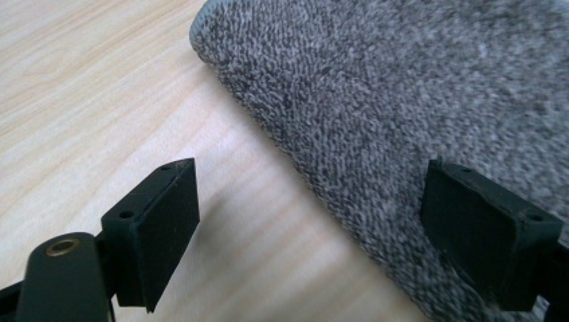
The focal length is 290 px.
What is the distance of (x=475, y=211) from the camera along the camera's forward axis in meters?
0.070

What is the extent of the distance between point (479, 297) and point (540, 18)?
0.115m

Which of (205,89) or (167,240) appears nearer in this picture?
(167,240)

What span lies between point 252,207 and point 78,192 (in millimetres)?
68

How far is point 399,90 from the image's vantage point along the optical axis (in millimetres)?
107

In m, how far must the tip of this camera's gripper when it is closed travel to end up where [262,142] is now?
0.024

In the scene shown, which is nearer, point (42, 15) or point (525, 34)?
point (525, 34)

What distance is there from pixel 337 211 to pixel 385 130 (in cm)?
3.4

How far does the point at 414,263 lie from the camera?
83 millimetres

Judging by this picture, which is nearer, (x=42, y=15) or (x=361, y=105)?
(x=361, y=105)

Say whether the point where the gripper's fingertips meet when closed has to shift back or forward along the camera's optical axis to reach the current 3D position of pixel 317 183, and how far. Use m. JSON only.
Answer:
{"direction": "back", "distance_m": 0.021}

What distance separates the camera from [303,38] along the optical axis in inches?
4.34

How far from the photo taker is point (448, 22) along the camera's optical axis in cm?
12.1

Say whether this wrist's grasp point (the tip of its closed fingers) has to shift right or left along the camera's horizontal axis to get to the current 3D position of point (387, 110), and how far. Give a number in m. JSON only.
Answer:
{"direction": "right", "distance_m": 0.026}

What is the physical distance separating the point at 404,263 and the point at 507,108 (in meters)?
0.070

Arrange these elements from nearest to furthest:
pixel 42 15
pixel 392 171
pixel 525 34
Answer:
pixel 392 171, pixel 525 34, pixel 42 15

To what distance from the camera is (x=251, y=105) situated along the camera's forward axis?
0.100m

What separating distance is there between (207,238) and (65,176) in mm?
64

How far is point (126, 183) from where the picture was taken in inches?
4.44

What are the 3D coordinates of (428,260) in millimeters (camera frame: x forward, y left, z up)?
(83, -42, -29)

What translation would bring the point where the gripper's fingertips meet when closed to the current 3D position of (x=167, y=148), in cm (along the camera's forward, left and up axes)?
(0.5, 5.8, 1.2)

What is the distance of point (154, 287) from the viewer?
0.067 metres

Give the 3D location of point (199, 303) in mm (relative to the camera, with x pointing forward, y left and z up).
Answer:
(97, 28, -48)

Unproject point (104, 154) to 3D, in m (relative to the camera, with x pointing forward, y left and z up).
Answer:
(0.117, 0.073, 0.002)

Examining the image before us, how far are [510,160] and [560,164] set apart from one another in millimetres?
14

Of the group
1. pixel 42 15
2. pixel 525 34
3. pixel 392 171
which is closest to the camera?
pixel 392 171

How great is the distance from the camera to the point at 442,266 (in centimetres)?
8.2
